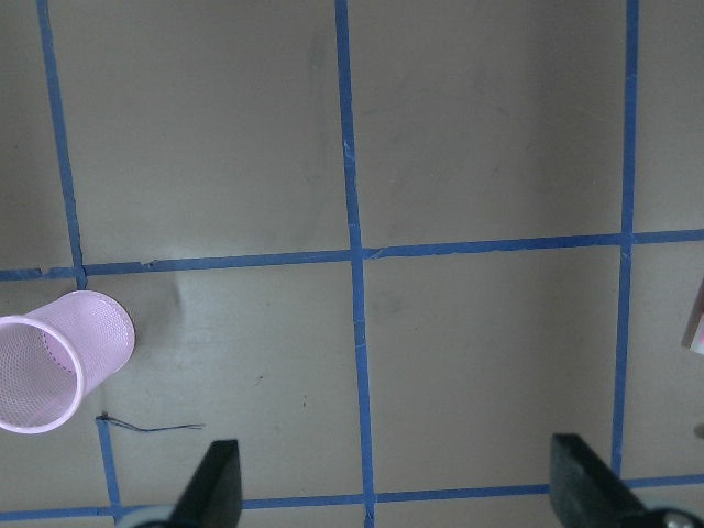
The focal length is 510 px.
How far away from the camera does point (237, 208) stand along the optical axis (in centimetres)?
44.3

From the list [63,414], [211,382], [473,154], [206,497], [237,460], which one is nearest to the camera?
[206,497]

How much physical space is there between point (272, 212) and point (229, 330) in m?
0.115

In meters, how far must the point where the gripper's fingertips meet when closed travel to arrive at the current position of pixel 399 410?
0.329

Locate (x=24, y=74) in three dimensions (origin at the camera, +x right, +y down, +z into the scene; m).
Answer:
(-0.274, -0.158, 0.423)

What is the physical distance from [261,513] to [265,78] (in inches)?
15.89

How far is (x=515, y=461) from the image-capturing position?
0.487 meters

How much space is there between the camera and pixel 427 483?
0.492 m

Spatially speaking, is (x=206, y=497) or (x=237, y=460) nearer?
(x=206, y=497)

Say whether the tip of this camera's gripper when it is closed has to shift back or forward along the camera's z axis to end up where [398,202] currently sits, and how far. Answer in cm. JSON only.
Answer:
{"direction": "forward", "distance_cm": 28.2}

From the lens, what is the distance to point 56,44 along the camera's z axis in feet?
1.373

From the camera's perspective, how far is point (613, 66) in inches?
16.56

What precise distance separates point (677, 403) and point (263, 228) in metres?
0.415

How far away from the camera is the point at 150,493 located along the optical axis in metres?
0.495

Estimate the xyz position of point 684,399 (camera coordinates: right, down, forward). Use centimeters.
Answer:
(30.8, 12.7, 47.5)

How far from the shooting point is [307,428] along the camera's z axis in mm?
481

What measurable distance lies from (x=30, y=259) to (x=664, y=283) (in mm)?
564

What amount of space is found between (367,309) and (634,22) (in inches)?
12.77

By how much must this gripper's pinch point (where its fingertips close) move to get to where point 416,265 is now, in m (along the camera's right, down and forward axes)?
(0.043, -0.056, 0.292)

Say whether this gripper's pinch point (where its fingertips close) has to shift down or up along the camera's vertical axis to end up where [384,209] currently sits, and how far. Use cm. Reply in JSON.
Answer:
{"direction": "up", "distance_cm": 10.5}

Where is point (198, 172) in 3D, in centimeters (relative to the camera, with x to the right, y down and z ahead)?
(-13.3, -7.9, 43.7)

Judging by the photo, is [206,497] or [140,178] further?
[140,178]

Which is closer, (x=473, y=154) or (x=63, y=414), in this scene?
(x=63, y=414)

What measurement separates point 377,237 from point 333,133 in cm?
9.6

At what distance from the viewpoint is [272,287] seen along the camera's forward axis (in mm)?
456

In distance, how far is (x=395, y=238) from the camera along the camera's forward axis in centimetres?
44.8

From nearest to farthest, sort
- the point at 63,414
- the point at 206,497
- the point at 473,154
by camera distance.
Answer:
the point at 206,497 → the point at 63,414 → the point at 473,154
